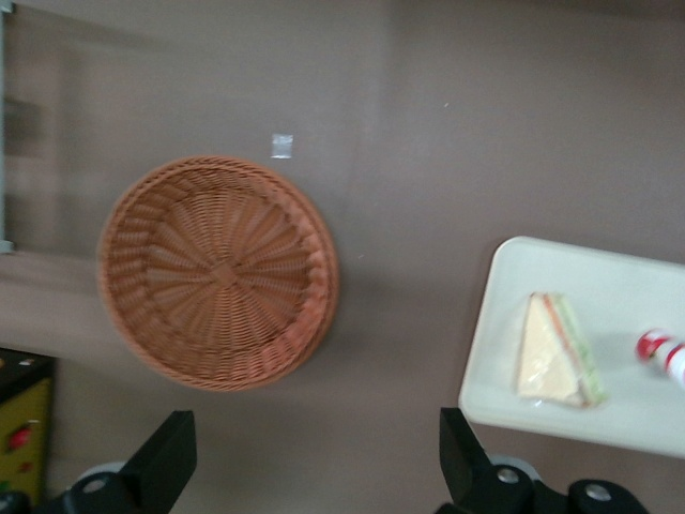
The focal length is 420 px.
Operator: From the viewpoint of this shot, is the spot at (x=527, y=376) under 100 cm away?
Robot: yes
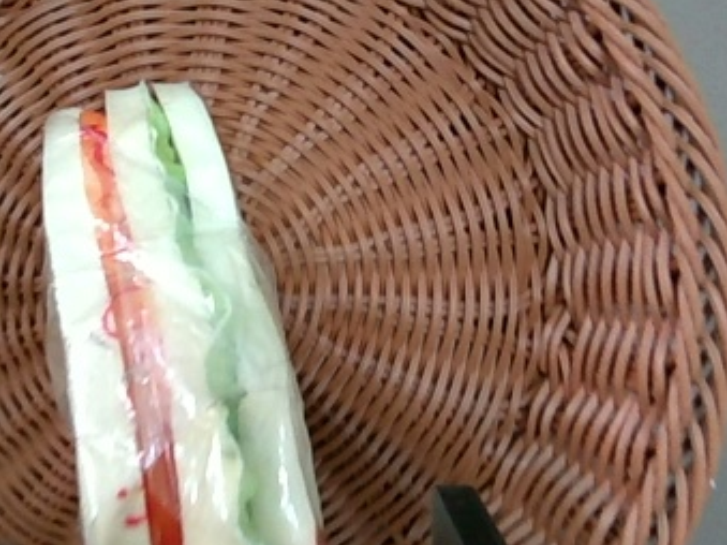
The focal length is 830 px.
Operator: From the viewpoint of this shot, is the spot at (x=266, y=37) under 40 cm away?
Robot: yes
